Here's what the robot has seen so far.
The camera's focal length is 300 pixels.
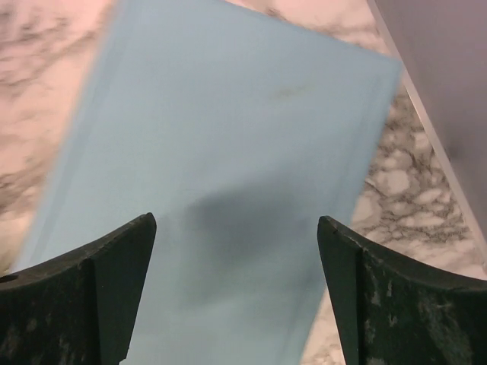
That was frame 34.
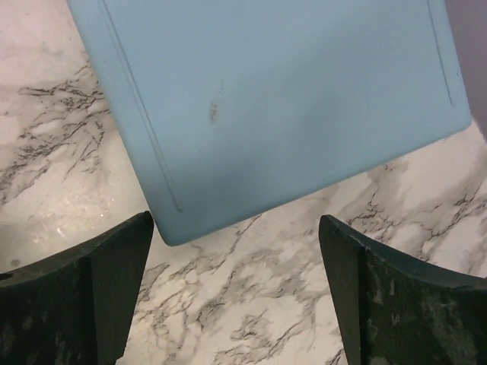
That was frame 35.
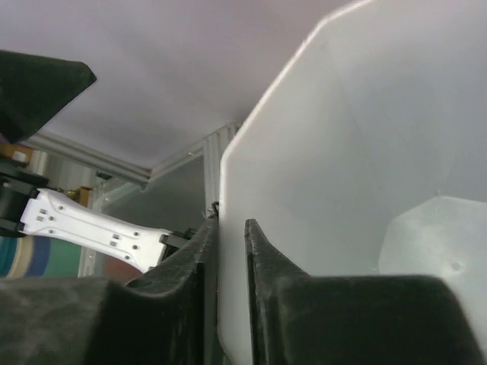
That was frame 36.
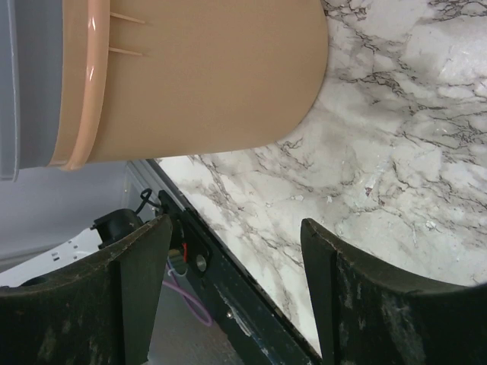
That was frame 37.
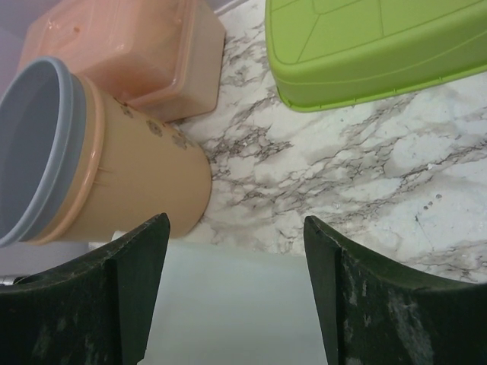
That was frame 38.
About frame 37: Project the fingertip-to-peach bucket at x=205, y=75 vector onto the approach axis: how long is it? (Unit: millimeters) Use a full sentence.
The fingertips would draw level with the peach bucket at x=205, y=75 after a forward move of 119 mm.
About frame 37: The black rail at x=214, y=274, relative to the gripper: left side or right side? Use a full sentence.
Measured against the claw, the black rail at x=214, y=274 lies left.
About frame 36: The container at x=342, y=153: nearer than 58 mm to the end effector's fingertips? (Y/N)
N
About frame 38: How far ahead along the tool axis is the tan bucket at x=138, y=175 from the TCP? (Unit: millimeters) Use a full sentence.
Along the gripper's pointing direction, the tan bucket at x=138, y=175 lies ahead of the fingertips by 180 mm.
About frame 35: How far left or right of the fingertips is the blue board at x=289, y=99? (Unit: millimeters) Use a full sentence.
Taken left-right from the claw, the blue board at x=289, y=99 is located 28 mm right.
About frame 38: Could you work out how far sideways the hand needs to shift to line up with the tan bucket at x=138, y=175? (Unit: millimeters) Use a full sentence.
Seen from the wrist camera, the tan bucket at x=138, y=175 is offset from the fingertips by 134 mm left.
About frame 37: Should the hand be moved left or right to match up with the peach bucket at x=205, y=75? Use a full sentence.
In the photo, the peach bucket at x=205, y=75 is found to the left of the gripper.
